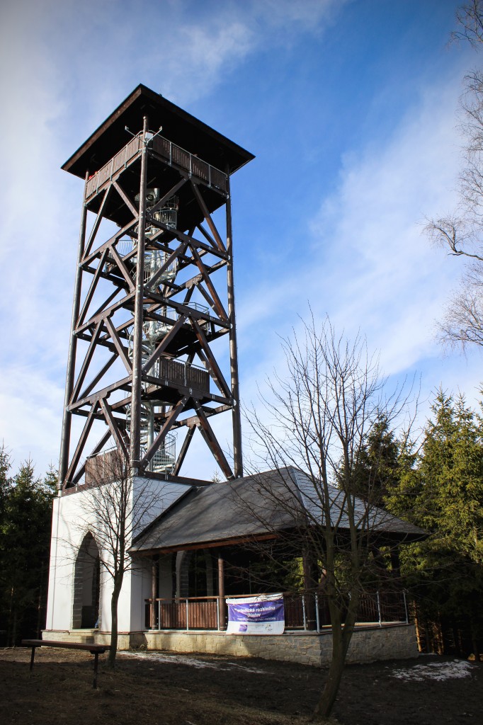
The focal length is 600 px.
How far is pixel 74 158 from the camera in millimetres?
27203

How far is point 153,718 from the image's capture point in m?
7.89

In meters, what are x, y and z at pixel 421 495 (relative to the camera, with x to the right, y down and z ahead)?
(3.04, 2.24, 10.09)

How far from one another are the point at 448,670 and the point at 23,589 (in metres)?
20.2

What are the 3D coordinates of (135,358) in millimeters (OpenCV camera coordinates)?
(-3631, -134, 20531)

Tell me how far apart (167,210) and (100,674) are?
63.4ft

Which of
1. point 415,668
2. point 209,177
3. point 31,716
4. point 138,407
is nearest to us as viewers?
point 31,716

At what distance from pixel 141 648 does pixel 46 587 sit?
13.2m

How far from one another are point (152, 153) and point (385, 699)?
811 inches

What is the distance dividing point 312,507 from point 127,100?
706 inches

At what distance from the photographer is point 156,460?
22109mm

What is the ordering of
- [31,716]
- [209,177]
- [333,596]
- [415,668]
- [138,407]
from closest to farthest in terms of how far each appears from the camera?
[31,716]
[333,596]
[415,668]
[138,407]
[209,177]

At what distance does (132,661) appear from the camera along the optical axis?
13.7m

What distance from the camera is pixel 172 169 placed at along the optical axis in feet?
81.6

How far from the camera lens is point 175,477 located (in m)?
21.0

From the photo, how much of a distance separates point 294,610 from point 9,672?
6.95m

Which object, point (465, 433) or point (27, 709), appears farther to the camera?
point (465, 433)

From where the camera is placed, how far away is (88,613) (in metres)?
23.0

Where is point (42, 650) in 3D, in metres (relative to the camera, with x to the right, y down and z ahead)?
(-5.72, 8.26, 17.17)

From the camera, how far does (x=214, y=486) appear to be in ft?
67.1

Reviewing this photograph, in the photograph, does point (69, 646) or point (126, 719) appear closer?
point (126, 719)

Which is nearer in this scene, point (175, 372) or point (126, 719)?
point (126, 719)

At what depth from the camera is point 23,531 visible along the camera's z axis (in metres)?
28.5
